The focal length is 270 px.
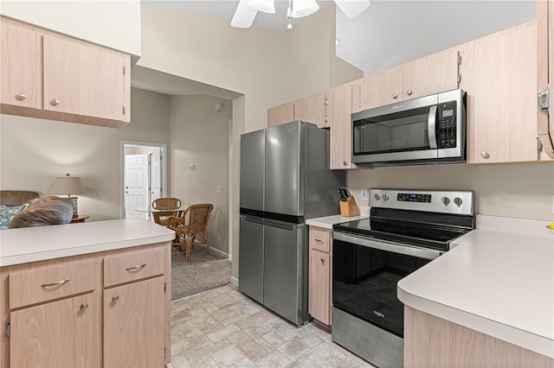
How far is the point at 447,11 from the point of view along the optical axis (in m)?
2.24

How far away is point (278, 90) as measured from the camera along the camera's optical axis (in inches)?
130

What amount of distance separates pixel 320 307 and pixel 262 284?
2.07 feet

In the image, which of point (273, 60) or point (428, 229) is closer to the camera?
point (428, 229)

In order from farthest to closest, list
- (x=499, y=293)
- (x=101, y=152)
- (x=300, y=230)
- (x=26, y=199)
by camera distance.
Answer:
(x=101, y=152)
(x=26, y=199)
(x=300, y=230)
(x=499, y=293)

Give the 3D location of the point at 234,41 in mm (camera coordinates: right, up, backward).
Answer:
(-466, 1548, -2934)

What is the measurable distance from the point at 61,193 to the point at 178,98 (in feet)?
9.43

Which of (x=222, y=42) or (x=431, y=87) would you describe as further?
(x=222, y=42)

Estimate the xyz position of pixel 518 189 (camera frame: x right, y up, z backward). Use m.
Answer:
(1.55, -0.04, -1.73)

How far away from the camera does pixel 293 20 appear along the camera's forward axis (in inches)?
122

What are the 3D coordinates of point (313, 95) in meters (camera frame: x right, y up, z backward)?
(0.35, 0.85, -2.59)

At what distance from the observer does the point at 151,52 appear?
235 cm

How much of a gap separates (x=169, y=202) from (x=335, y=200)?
3.87 metres

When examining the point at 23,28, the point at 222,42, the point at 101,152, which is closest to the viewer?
the point at 23,28

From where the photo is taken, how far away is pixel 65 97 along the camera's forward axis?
157 cm

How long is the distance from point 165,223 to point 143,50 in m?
3.22

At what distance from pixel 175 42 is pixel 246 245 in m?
2.06

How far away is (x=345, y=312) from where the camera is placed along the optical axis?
6.44ft

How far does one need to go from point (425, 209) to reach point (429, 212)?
0.04 meters

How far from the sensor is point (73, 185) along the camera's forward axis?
438 cm

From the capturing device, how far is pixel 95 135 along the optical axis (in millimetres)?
4973

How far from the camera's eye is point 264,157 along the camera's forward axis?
2566 mm

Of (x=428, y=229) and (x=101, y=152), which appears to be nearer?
(x=428, y=229)
